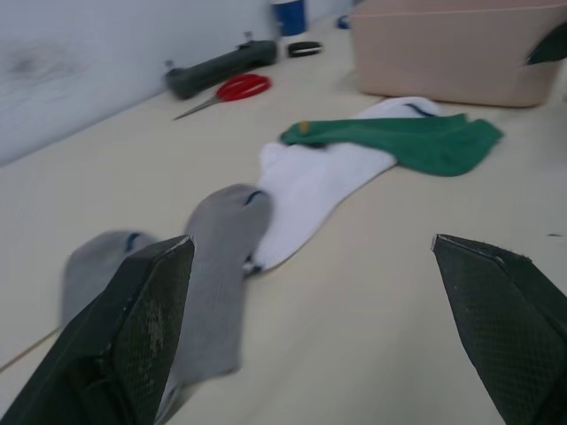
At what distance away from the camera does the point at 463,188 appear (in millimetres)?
281

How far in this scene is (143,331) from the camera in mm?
65

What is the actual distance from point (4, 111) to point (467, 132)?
639mm

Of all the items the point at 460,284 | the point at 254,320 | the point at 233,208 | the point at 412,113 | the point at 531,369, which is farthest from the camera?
the point at 412,113

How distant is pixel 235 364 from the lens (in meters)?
0.20

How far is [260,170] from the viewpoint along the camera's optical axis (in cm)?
37.5

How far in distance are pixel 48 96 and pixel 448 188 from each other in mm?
607

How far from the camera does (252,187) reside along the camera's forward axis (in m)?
0.34

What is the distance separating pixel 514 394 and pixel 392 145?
0.962 ft

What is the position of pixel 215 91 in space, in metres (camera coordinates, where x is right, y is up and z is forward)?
(-0.119, 0.210, 0.607)

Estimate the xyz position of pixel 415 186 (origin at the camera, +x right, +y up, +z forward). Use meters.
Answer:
(0.112, 0.022, 0.298)

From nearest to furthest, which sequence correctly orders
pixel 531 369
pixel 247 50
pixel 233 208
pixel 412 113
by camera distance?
pixel 531 369 < pixel 233 208 < pixel 412 113 < pixel 247 50

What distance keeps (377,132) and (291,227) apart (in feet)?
0.49

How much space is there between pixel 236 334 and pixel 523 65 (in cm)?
36.8

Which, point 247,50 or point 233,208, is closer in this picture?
point 233,208

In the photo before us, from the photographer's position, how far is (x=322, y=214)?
29.3 centimetres

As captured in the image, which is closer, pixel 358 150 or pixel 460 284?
pixel 460 284

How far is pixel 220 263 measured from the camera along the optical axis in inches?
9.93

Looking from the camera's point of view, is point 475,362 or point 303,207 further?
point 303,207

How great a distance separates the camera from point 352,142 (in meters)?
0.36

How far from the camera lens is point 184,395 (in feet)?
0.65

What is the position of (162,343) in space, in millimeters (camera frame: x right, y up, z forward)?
(-26, -28, 74)

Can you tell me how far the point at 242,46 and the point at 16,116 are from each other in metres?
0.40
